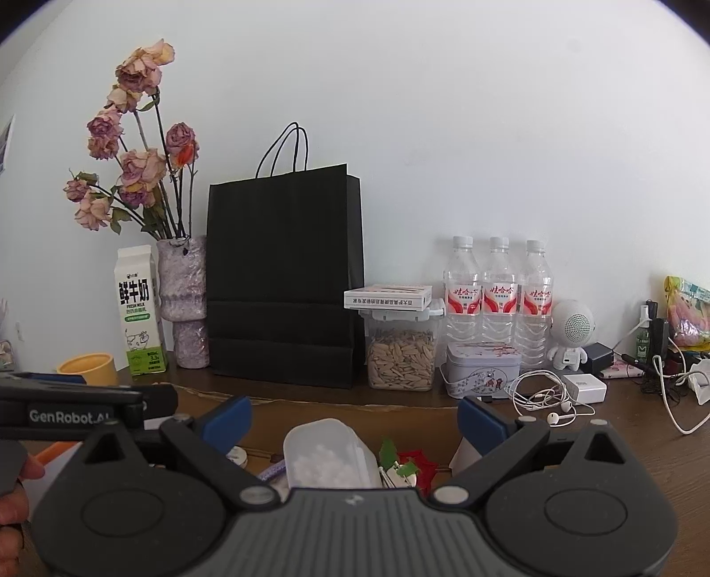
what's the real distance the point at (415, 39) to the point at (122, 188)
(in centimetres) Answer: 59.4
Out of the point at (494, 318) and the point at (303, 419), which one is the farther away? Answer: point at (494, 318)
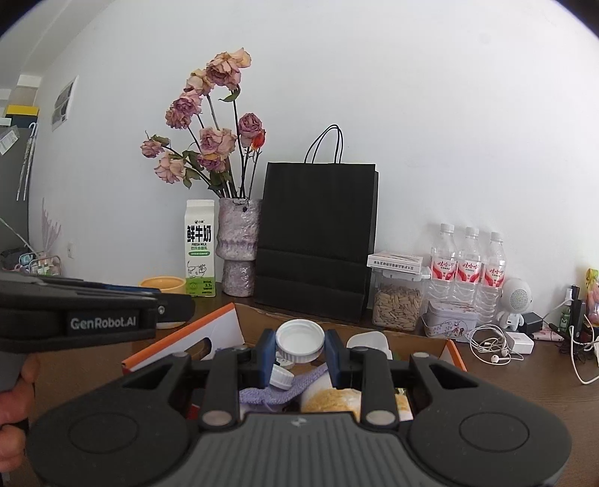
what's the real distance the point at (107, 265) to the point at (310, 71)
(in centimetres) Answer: 114.3
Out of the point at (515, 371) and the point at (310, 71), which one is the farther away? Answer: point at (310, 71)
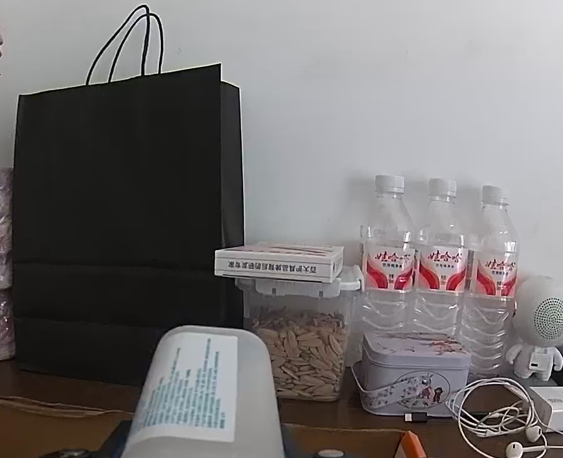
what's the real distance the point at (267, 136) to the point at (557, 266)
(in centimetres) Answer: 39.5
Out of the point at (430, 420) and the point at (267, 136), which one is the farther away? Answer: point at (267, 136)
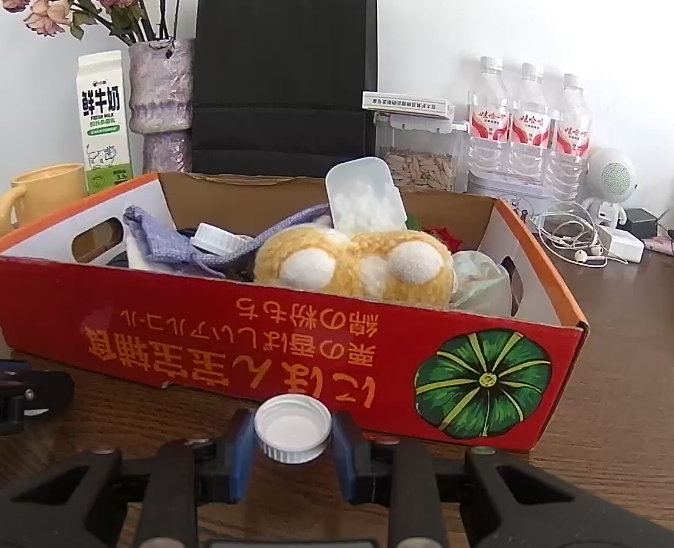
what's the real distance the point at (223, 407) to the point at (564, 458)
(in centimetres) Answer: 17.5
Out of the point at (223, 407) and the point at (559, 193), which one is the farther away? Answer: point at (559, 193)
